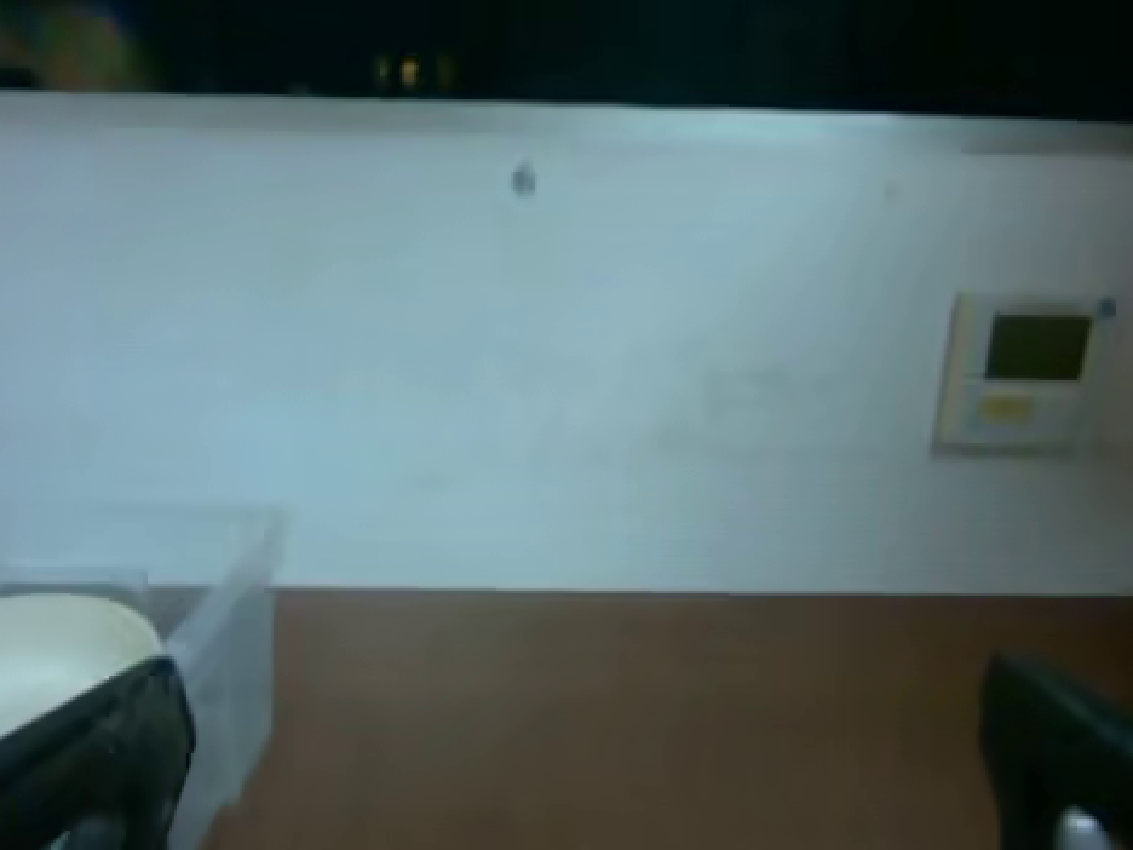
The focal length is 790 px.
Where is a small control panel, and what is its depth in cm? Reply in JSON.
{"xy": [1034, 374], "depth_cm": 60.1}
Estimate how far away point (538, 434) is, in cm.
62.4
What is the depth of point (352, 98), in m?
0.554
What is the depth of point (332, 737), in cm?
47.5
